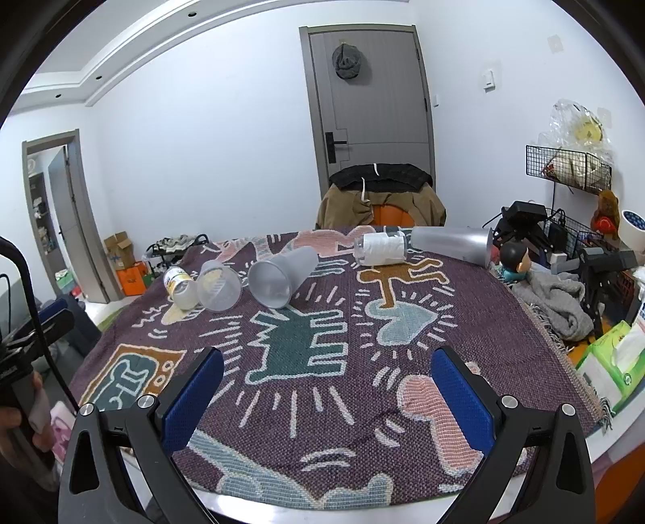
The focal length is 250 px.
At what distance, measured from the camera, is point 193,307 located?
0.45m

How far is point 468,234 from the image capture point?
1.450 feet

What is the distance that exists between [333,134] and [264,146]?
51.9 cm

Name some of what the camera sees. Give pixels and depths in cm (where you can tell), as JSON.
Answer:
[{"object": "white-labelled bottle", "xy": [381, 248], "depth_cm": 47.6}, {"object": "coat", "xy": [381, 200], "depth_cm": 111.7}, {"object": "smaller cup", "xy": [220, 288], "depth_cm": 41.0}, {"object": "larger cup", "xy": [282, 276], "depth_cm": 38.8}, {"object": "tall frosted cup", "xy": [452, 244], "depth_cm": 47.8}, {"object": "grey cloth", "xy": [560, 300]}]

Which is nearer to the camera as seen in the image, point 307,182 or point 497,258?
point 497,258

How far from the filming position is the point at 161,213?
1.86m

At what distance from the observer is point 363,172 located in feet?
3.68

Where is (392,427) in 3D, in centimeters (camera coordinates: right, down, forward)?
(6.5, 14.7, 20.6)

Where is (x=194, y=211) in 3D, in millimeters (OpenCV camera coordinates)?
(-1135, -570, 1861)

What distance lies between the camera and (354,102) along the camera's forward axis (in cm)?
143.4

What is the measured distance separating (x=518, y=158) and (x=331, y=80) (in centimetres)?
135.6

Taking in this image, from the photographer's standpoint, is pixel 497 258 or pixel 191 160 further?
pixel 191 160

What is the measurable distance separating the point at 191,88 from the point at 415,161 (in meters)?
1.89

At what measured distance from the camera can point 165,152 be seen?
1.60m

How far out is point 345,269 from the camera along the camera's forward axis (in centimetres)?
51.5

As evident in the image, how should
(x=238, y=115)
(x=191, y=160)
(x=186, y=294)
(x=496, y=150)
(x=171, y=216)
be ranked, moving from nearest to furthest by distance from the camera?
(x=186, y=294), (x=496, y=150), (x=238, y=115), (x=191, y=160), (x=171, y=216)

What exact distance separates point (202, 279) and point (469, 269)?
0.51m

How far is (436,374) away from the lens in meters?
0.10
